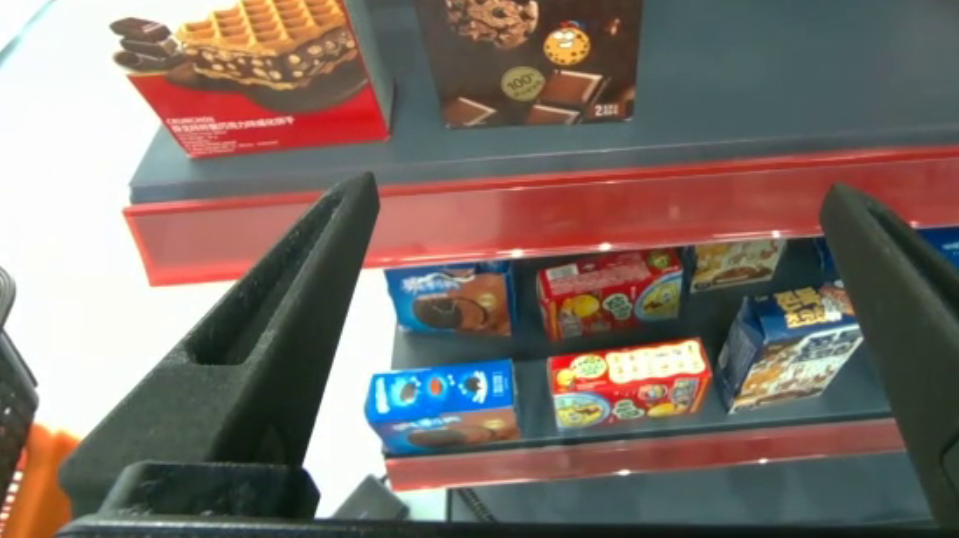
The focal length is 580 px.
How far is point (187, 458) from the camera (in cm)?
6.6
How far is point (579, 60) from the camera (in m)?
0.219
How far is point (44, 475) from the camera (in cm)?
29.7
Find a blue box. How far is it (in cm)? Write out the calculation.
Pixel: (439, 407)
Endpoints: (367, 416), (513, 401)
Span in the image = sqrt((513 - 367)^2 + (416 - 401)^2) = 147 px
Real span ≈ 12.2 cm
Depth = focal length * real span / span in the image = 580 * 12.2 / 147 = 48.1 cm
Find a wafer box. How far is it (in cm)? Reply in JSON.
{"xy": [241, 49], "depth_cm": 20.7}
